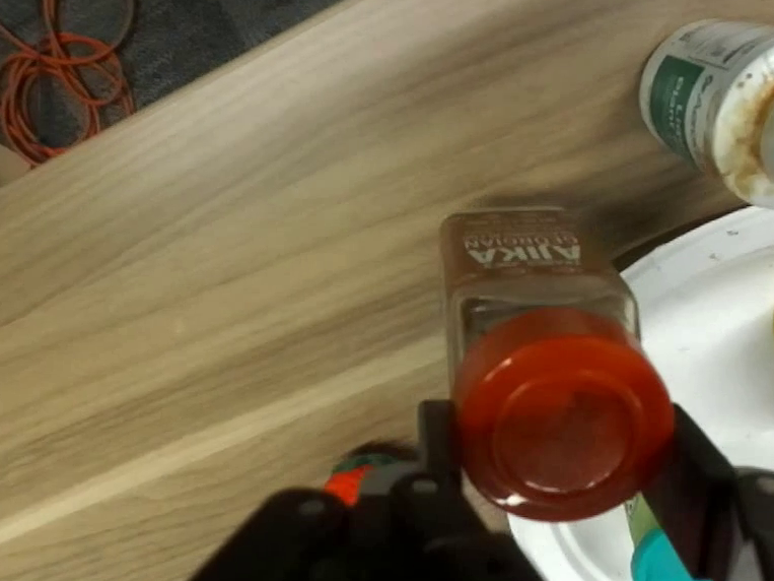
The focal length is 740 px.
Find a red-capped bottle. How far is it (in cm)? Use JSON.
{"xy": [560, 396], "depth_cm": 14.4}
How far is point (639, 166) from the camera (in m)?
0.260
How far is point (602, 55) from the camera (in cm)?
24.5
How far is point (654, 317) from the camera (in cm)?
28.2
